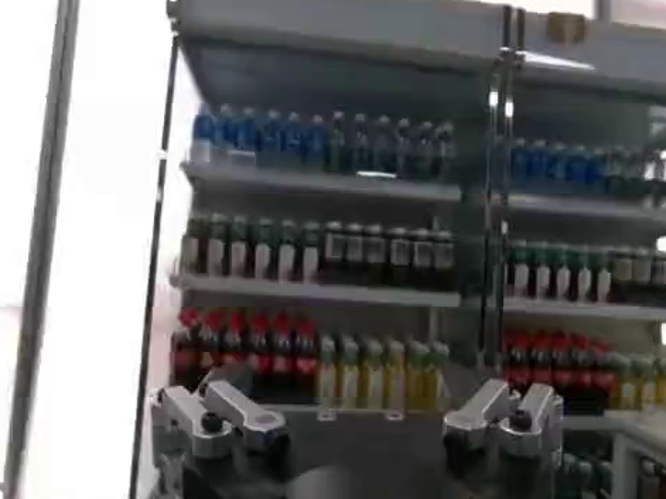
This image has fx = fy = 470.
Q1. depth check: the spot at x=272, y=188 vs the spot at x=57, y=315, which is farther
A) the spot at x=57, y=315
B) the spot at x=272, y=188
A1. A

Q2. which one is more distant the spot at x=127, y=129 or the spot at x=638, y=211
A) the spot at x=127, y=129
B) the spot at x=638, y=211
A2. A

Q3. how far is it the spot at x=127, y=129 to the spot at x=611, y=31
A) 3.0 m
B) 1.1 m
C) 0.7 m
D) 1.8 m
A3. D

Q4. How far is the spot at x=611, y=31 from me, looking through this camera?
A) 1.5 m
B) 0.8 m
C) 0.2 m
D) 0.4 m
A4. A

Q5. distance from camera to the spot at x=590, y=64?
A) 0.7 m
B) 2.1 m
C) 1.4 m
D) 1.0 m
A5. C

Q6. Taking depth into account, what's the distance between the spot at x=601, y=482 and the spot at x=638, y=211?
A) 0.4 m
B) 0.1 m
C) 0.2 m
D) 0.9 m
A6. D

Q7. Say the depth of the spot at x=601, y=482.
A) 1.4 m
B) 2.7 m
C) 4.9 m
A7. A

Q8. dist the spot at x=590, y=64 to the spot at x=272, y=188?
A) 2.1 m
B) 0.5 m
C) 1.1 m
A8. C

